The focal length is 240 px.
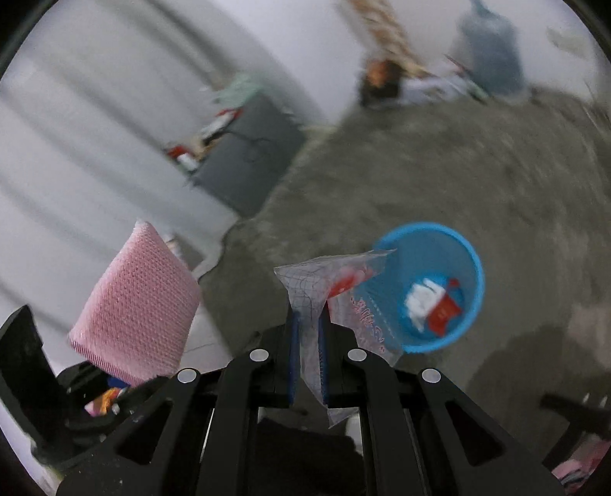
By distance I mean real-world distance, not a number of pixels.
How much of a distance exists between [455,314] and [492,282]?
137 mm

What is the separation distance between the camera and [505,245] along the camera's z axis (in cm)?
44.5

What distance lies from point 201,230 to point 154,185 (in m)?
0.36

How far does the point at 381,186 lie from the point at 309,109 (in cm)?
68.0

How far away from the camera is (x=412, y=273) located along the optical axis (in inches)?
19.52

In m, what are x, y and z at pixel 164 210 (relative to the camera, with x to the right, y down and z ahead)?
(-0.713, -0.189, 1.039)

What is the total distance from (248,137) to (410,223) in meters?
0.81

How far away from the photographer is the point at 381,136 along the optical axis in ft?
2.90

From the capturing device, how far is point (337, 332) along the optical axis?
93mm

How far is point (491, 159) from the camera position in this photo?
0.54m

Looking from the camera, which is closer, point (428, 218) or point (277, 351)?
point (277, 351)

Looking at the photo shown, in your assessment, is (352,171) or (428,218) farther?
(352,171)

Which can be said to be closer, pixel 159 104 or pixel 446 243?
pixel 446 243

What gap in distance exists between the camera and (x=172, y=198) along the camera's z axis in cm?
104.1

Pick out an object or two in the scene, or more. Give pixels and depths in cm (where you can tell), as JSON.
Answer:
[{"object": "grey concrete floor", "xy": [459, 171], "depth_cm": 60.2}, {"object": "thin clear plastic bag", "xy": [335, 295]}]

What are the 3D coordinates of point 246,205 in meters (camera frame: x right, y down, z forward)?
(-0.290, -0.209, 1.142)

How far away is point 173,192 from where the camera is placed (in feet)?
3.39

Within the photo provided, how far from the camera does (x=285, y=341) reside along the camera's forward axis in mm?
88
